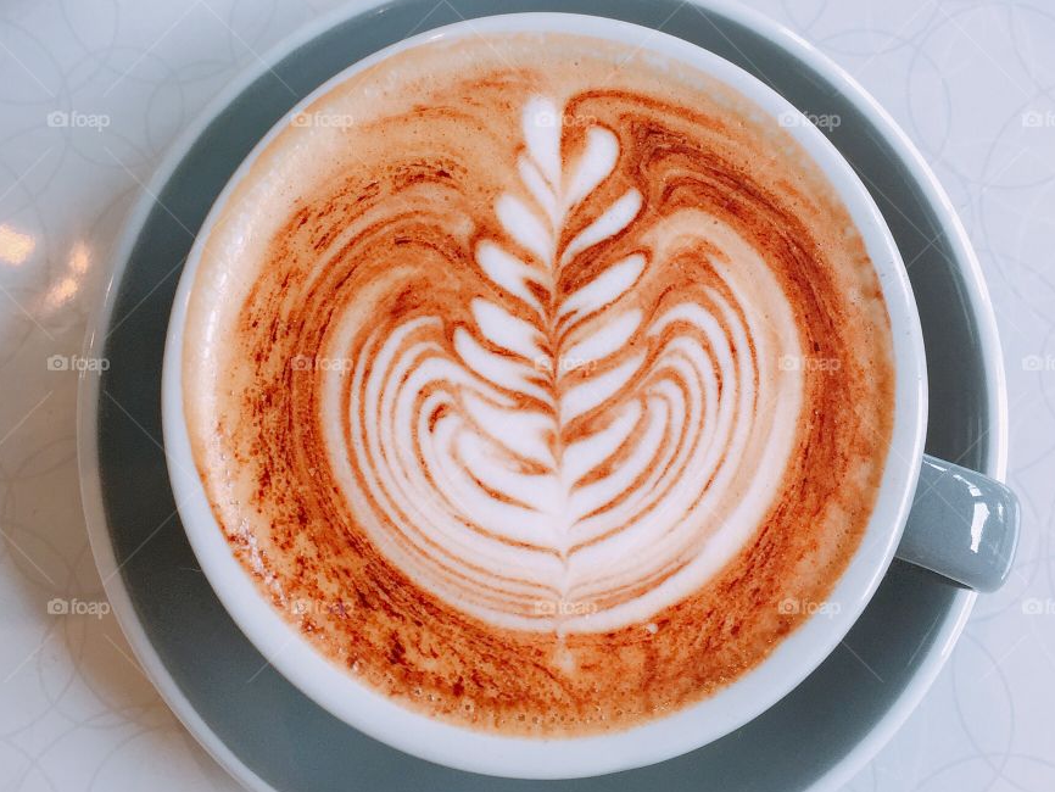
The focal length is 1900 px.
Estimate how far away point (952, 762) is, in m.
0.314
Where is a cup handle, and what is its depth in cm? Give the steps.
Position in the image: (961, 525)
Edges: (925, 457), (999, 587)
Span in the image = √((999 − 925)² + (587 − 457)²) = 150 px
Actual span ≈ 2.2 cm
Distance = focal length × actual span / span in the image = 1900 × 2.2 / 150 = 27.9 cm
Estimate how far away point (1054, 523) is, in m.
0.318
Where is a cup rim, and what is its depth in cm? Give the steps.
Position in the image: (674, 723)
Edges: (292, 680), (898, 249)
Span in the image = √((898 − 292)² + (680 − 249)²) = 744 px
Actual span ≈ 10.7 cm
Distance = focal length × actual span / span in the image = 1900 × 10.7 / 744 = 27.3 cm
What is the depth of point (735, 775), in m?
0.292
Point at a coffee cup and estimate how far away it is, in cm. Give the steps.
Position in the image: (613, 358)
Edges: (182, 290), (1011, 533)
Span in the image = √((1011 − 182)² + (533 − 290)²) = 864 px
Actual span ≈ 12.8 cm
Distance = focal length × actual span / span in the image = 1900 × 12.8 / 864 = 28.1 cm
